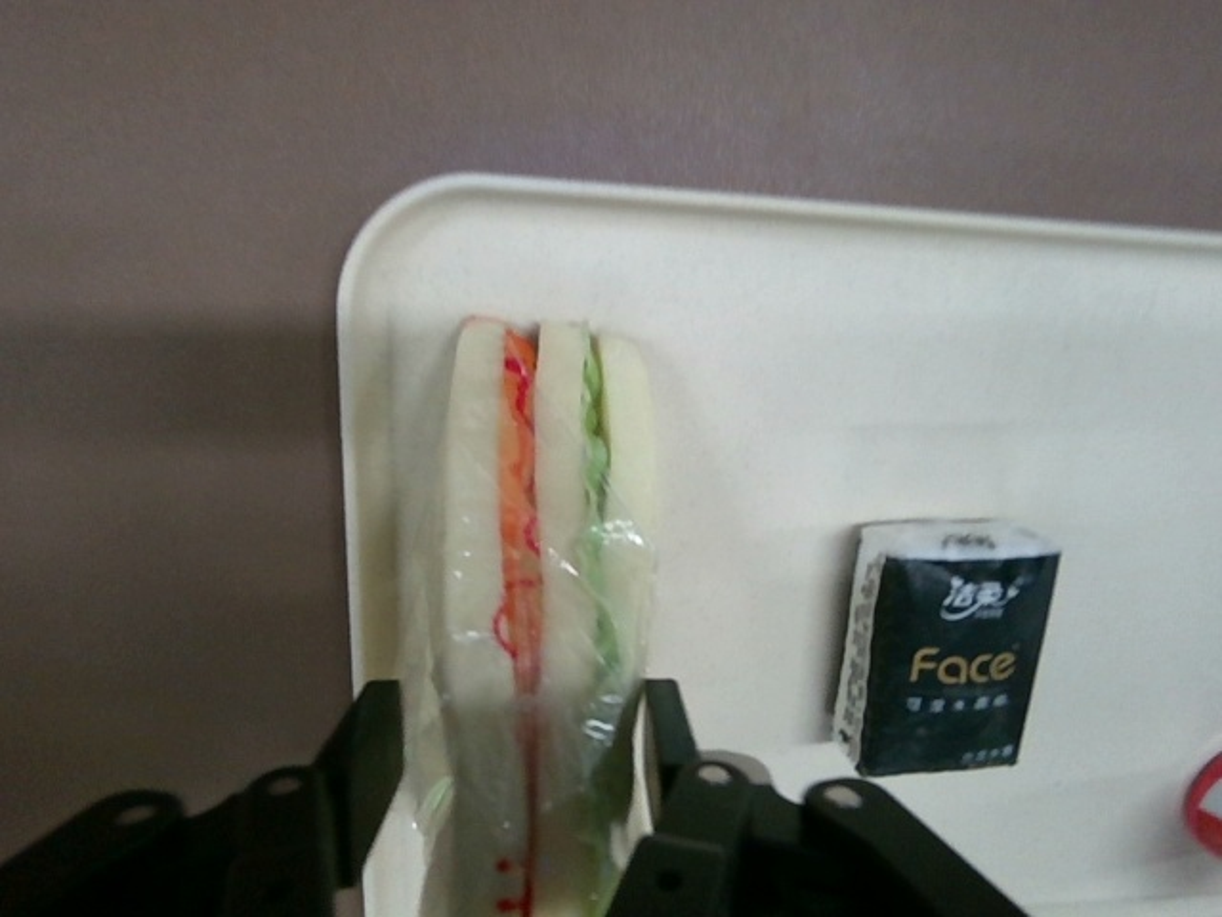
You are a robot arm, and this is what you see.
> Would swinging the camera left bring the black pack closer to the middle of the image?
(1) yes (2) no
2
> From the camera's view, is the claim 'the black pack is not right of the sandwich' mistaken?
(1) yes (2) no
1
> Does dragging the tray at 955,365 leftward take it away from the middle of the image?
(1) yes (2) no
2
